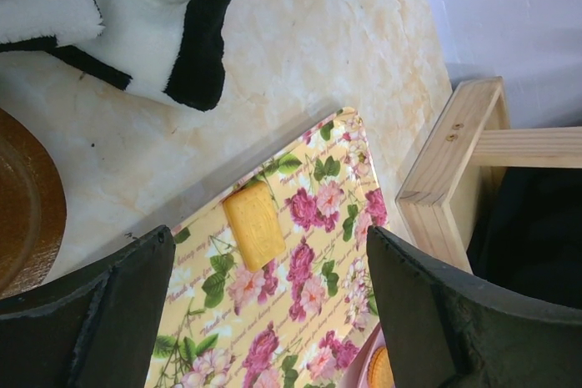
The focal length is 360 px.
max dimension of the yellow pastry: 6 centimetres.
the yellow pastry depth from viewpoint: 25 centimetres.
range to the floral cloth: 30 centimetres.
